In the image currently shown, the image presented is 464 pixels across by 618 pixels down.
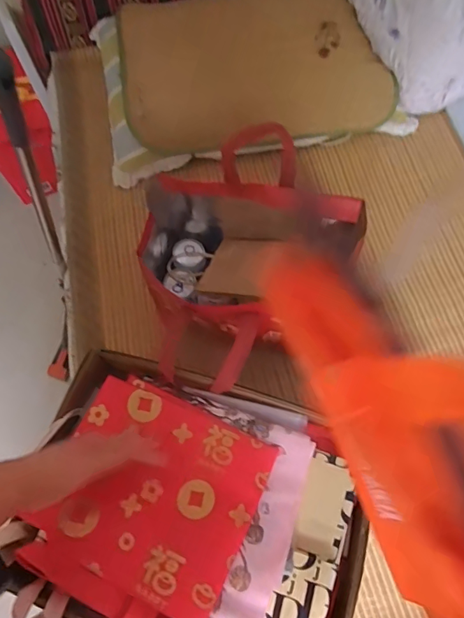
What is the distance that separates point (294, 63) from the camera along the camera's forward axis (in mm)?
1043

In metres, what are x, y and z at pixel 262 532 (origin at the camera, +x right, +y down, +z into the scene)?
(0.035, 0.261, 0.543)

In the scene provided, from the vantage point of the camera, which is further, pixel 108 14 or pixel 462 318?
pixel 108 14

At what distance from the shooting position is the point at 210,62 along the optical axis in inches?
39.62

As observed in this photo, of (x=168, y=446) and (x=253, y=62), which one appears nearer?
(x=168, y=446)

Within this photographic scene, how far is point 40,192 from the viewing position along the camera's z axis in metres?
0.693

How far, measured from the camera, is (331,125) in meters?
1.086

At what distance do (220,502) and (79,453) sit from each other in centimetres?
17.5

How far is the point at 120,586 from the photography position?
505 mm

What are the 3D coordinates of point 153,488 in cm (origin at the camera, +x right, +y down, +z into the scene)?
(-9.3, 21.4, 55.4)

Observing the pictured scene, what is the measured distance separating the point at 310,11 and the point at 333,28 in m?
0.082

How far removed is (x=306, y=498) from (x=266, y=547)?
73 millimetres

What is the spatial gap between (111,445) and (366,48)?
1031mm

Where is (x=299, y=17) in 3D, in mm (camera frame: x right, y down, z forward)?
(157, -682, 1080)

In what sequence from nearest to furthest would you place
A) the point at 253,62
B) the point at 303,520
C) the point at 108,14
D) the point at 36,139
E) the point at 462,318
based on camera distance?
the point at 303,520, the point at 462,318, the point at 253,62, the point at 108,14, the point at 36,139

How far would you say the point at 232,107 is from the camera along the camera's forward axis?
40.57 inches

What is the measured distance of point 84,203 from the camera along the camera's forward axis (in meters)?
1.015

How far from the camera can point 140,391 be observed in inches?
24.30

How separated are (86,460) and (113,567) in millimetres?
123

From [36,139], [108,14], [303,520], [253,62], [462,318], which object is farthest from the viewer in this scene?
[36,139]

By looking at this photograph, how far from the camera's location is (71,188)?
3.390ft

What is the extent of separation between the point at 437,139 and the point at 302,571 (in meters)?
0.949

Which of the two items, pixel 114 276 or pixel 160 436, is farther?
pixel 114 276
